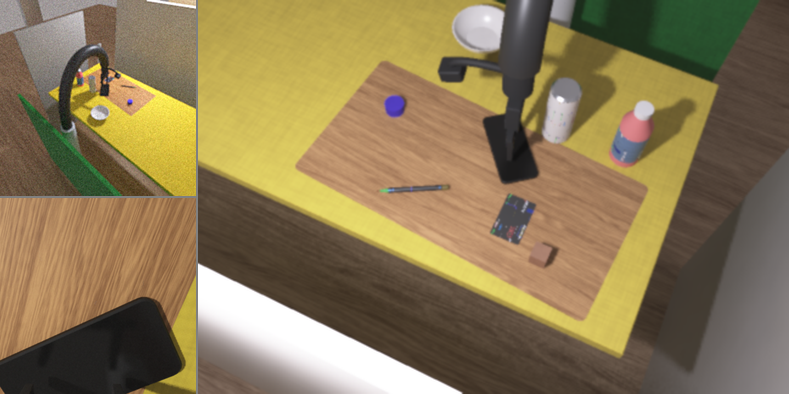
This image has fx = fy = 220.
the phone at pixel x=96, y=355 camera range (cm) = 17.7
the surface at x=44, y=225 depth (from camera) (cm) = 16.0
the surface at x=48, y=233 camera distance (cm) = 16.1
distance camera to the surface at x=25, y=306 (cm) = 17.5
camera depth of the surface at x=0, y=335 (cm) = 18.1
